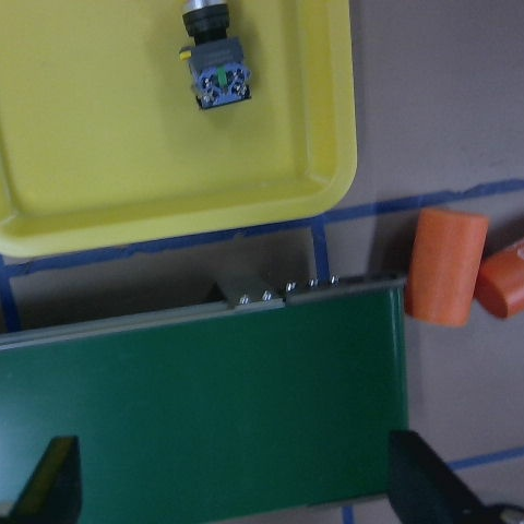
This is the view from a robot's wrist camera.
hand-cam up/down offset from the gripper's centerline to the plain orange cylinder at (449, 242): up 0.050 m
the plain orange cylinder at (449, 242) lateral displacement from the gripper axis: right 0.162 m
